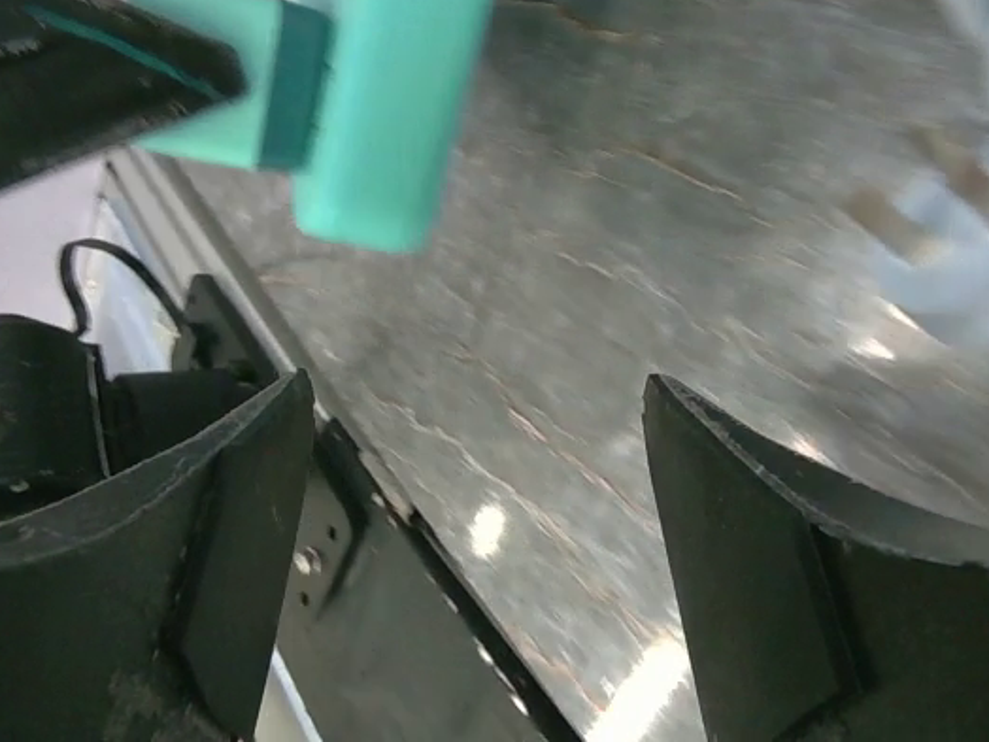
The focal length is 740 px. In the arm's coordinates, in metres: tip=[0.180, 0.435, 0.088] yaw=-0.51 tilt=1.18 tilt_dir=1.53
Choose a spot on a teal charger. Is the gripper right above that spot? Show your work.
Teal charger: pixel (361, 63)
Spot straight below the gripper: (683, 386)
Error right in the picture ≈ -0.026 m
Error up in the picture ≈ 0.075 m
Picture right, in the arm's axes = (cos(yaw), sin(yaw)) = (cos(-0.51), sin(-0.51)) = (0.873, -0.488)
Picture up, in the arm's axes = (-sin(yaw), cos(yaw)) = (0.488, 0.873)
Move = error right × picture right + error up × picture up = -0.026 × (0.873, -0.488) + 0.075 × (0.488, 0.873) = (0.014, 0.078) m
Goal = tip + move = (0.180, 0.435) + (0.014, 0.078) = (0.194, 0.513) m
Distance to move = √(0.014² + 0.078²) = 0.079 m
Lined up (within 0.02 m)? 0.079 ≥ 0.02, so no
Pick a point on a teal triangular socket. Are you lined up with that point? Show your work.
Teal triangular socket: pixel (276, 34)
Spot straight below the gripper: (683, 386)
Error right in the picture ≈ -0.041 m
Error up in the picture ≈ 0.082 m
Picture right, in the arm's axes = (cos(yaw), sin(yaw)) = (cos(-0.51), sin(-0.51)) = (0.873, -0.488)
Picture up, in the arm's axes = (-sin(yaw), cos(yaw)) = (0.488, 0.873)
Move = error right × picture right + error up × picture up = -0.041 × (0.873, -0.488) + 0.082 × (0.488, 0.873) = (0.004, 0.092) m
Goal = tip + move = (0.180, 0.435) + (0.004, 0.092) = (0.184, 0.527) m
Distance to move = √(0.004² + 0.092²) = 0.092 m
Lined up (within 0.02 m)? 0.092 ≥ 0.02, so no
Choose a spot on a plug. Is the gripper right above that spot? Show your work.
Plug: pixel (980, 250)
Spot straight below the gripper: (683, 386)
Error right in the picture ≈ 0.078 m
Error up in the picture ≈ 0.025 m
Picture right, in the arm's axes = (cos(yaw), sin(yaw)) = (cos(-0.51), sin(-0.51)) = (0.873, -0.488)
Picture up, in the arm's axes = (-sin(yaw), cos(yaw)) = (0.488, 0.873)
Move = error right × picture right + error up × picture up = 0.078 × (0.873, -0.488) + 0.025 × (0.488, 0.873) = (0.080, -0.016) m
Goal = tip + move = (0.180, 0.435) + (0.080, -0.016) = (0.260, 0.419) m
Distance to move = √(0.080² + (-0.016)²) = 0.082 m
Lined up (within 0.02 m)? 0.082 ≥ 0.02, so no
